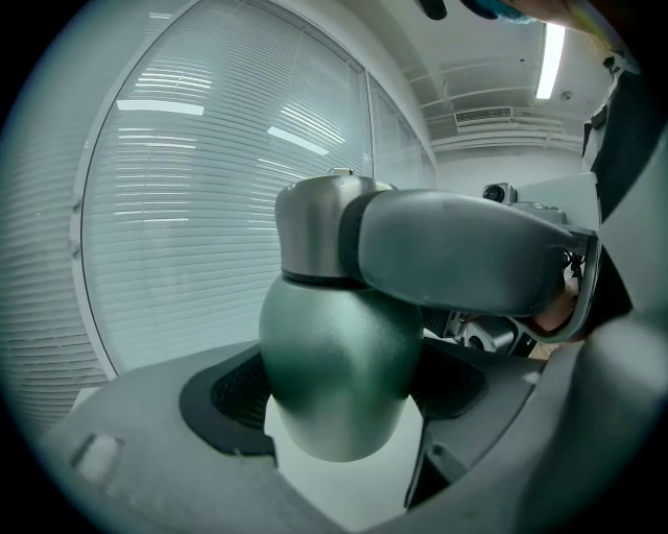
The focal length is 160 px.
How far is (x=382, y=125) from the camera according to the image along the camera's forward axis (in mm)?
883

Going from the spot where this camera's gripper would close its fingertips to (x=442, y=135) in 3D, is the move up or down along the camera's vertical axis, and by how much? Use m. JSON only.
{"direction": "up", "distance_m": 2.327}

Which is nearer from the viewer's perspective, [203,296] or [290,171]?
[203,296]

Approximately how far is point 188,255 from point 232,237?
0.122 m

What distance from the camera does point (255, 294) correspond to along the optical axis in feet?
1.457

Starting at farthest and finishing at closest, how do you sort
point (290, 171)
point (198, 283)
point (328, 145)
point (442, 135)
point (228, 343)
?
point (442, 135) > point (328, 145) > point (290, 171) > point (228, 343) > point (198, 283)

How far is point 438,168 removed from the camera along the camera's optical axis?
94.00 inches

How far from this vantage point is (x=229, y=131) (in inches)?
12.34

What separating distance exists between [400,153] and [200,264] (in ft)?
4.922

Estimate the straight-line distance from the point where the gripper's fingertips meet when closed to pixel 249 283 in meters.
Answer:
0.414

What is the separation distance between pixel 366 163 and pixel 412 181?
0.857 m

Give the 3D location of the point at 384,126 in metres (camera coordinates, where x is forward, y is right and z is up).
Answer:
(0.906, 0.355, 1.002)

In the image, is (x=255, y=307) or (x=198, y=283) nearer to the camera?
(x=198, y=283)

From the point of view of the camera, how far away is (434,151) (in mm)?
2232

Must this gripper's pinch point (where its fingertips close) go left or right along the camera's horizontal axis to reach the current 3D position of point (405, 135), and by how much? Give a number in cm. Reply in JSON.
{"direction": "right", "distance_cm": 66.6}

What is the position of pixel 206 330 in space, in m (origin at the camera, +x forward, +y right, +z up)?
(0.341, -0.354, -0.181)

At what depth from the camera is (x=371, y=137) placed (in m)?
0.788

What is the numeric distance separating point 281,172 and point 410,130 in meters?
1.760

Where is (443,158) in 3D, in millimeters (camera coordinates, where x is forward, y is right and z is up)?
(2300, 2020, 2002)

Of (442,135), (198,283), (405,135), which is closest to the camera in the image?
(198,283)

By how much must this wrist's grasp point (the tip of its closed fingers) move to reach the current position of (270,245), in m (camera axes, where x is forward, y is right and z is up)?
(0.357, -0.209, 0.110)

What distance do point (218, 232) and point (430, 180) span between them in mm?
2618

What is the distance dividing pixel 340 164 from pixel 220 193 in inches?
20.23

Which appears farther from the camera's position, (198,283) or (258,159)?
(258,159)

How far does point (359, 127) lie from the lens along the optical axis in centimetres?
70.5

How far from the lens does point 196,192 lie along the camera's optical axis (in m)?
0.296

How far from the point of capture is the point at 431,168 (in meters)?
2.050
